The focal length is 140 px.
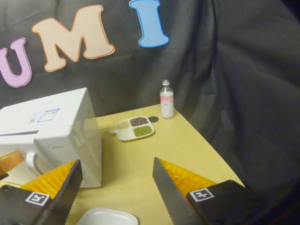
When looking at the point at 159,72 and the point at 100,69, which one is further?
the point at 159,72

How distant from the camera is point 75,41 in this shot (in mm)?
498

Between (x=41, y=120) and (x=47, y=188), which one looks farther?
(x=41, y=120)

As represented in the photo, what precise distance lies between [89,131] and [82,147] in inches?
3.81

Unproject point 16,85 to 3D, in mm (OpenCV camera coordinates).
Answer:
(-721, -165, 494)

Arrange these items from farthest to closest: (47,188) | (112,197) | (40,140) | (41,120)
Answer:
(112,197)
(41,120)
(40,140)
(47,188)

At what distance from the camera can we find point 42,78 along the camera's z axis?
533 mm

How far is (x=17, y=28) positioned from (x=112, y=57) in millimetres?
582

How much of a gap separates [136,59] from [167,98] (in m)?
0.258

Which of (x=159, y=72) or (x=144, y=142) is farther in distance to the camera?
(x=159, y=72)

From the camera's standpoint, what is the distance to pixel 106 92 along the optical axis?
2.194 feet

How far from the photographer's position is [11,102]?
52.5cm

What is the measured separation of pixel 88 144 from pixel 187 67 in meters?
0.646

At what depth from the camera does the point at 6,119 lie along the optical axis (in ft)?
0.871

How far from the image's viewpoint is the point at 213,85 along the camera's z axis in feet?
2.530

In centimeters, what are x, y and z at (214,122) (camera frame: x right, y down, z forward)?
(43.3, 7.8, 86.4)

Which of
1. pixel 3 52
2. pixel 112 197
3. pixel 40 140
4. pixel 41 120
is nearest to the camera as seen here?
pixel 40 140

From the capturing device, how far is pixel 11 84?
0.477 metres

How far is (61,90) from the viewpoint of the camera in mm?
598

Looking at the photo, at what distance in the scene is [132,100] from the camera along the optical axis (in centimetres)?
73.2

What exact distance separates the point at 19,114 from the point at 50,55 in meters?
0.391

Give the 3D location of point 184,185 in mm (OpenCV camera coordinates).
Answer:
(32, 66, 96)

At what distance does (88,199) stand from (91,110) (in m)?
0.348
